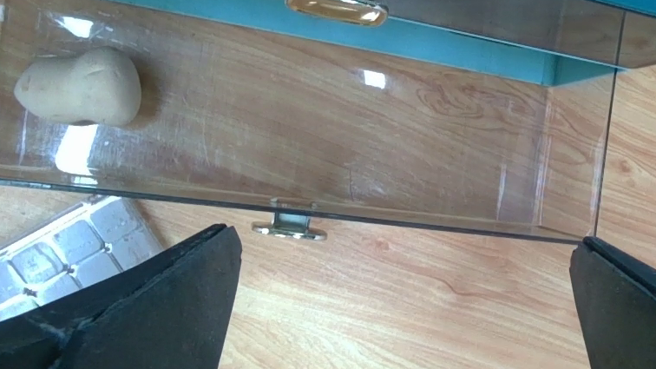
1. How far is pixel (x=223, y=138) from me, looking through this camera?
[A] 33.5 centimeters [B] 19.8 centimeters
[A]
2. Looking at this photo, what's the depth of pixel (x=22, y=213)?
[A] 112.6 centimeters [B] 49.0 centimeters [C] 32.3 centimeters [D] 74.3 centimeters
[C]
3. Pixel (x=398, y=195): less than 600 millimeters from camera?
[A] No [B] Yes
[B]
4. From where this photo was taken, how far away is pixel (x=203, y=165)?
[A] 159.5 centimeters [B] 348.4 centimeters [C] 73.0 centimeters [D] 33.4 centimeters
[D]
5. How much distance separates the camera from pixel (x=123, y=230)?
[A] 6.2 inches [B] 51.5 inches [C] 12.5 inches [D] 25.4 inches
[C]
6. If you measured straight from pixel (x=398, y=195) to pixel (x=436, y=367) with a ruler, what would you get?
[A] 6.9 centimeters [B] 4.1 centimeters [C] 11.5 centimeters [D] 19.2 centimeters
[C]
